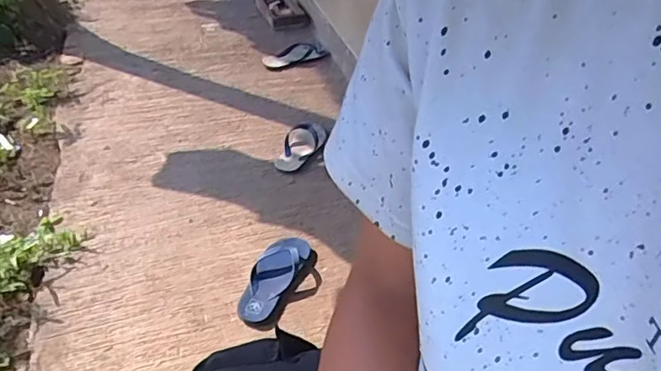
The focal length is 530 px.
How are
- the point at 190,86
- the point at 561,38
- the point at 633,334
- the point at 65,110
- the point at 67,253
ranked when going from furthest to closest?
1. the point at 190,86
2. the point at 65,110
3. the point at 67,253
4. the point at 633,334
5. the point at 561,38

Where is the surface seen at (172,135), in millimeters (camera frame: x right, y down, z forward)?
(-512, -162, 1723)

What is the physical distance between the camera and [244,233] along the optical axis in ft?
4.584

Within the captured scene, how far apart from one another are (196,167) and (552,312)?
56.54 inches

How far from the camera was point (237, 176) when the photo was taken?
5.178 ft

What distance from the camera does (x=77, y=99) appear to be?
1853 mm

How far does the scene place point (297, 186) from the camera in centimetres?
152.8

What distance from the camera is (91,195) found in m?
1.501

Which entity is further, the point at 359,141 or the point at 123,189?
the point at 123,189

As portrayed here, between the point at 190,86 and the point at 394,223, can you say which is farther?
the point at 190,86

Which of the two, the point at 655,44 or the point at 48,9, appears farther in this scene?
the point at 48,9

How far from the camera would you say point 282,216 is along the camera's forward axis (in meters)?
1.449

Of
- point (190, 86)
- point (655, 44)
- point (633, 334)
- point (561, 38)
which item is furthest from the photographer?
point (190, 86)

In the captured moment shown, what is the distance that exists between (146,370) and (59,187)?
0.703m

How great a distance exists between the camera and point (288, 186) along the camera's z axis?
1.528 metres

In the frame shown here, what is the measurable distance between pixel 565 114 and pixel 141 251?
4.164 feet

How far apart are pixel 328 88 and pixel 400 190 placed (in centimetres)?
166.0

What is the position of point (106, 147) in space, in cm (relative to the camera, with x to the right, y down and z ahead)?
(-70.1, -12.0, 166.8)

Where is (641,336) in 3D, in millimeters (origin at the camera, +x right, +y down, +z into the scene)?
(136, 66, 234)

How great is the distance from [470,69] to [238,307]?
1.049 meters

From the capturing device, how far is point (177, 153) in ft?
5.385

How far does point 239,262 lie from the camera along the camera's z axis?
4.340 feet

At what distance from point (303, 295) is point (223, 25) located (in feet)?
5.001
